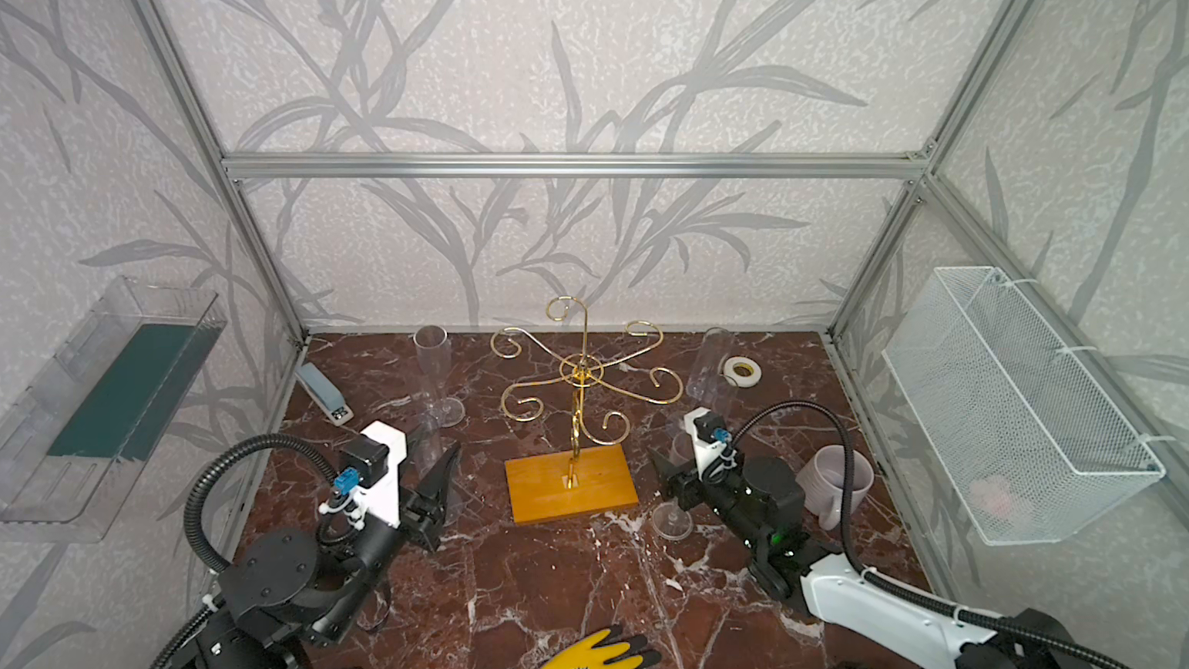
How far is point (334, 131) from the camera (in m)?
0.94
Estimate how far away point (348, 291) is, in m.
1.20
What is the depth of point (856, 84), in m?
0.89
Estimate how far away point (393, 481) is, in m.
0.47
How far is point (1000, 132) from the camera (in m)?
0.85
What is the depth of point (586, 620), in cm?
85.1
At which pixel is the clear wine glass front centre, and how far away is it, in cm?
(705, 386), 100.1 cm
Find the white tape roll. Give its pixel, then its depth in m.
(750, 381), 1.151 m
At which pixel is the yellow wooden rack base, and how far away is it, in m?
(542, 488), 0.977 m
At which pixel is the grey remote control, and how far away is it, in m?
(330, 402), 1.060 m
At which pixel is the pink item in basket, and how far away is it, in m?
(989, 495), 0.753 m
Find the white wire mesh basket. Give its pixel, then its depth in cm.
(1036, 443), 63.7 cm
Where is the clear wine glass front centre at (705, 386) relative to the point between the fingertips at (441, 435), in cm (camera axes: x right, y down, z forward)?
38.9, -4.5, 42.3
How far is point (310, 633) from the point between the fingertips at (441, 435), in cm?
20.8
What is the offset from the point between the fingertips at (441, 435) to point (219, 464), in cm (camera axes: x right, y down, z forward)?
-10.5, -0.3, -21.4
